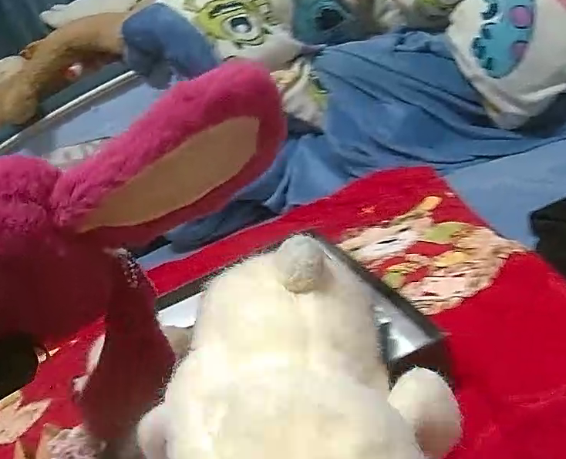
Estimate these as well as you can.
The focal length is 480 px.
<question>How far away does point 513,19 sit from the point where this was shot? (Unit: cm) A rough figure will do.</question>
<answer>68 centimetres</answer>
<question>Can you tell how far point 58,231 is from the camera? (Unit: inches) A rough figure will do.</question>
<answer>5 inches</answer>
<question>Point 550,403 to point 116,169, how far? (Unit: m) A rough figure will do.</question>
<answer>0.21 metres</answer>
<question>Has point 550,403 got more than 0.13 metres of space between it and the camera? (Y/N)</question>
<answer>Y</answer>
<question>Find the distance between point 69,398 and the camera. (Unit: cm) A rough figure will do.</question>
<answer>44 centimetres</answer>
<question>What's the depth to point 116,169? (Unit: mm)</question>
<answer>132 millimetres</answer>
